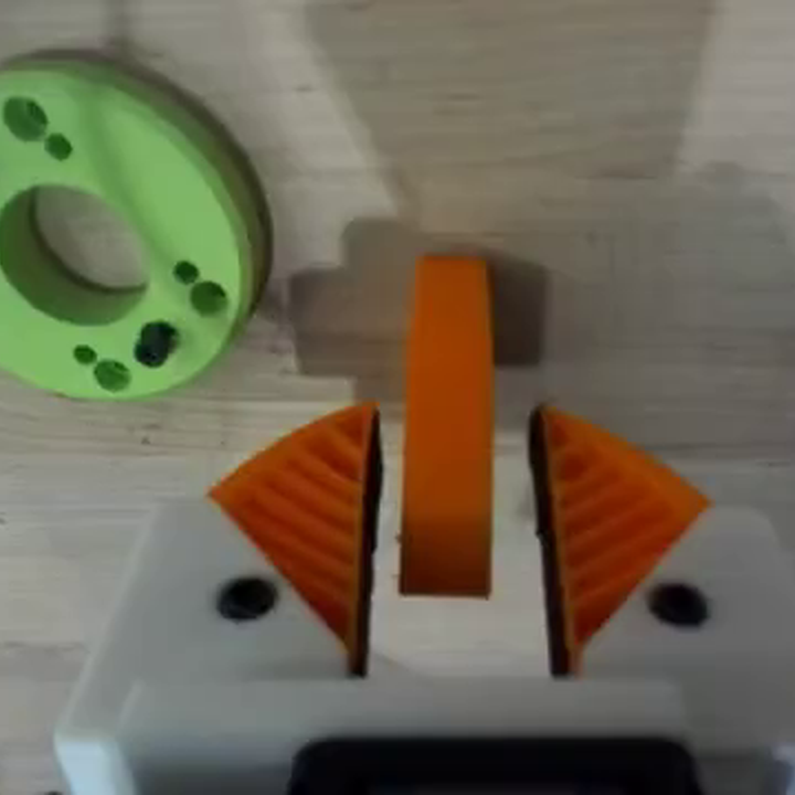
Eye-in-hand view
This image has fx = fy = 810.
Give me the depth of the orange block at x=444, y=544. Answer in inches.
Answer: 6
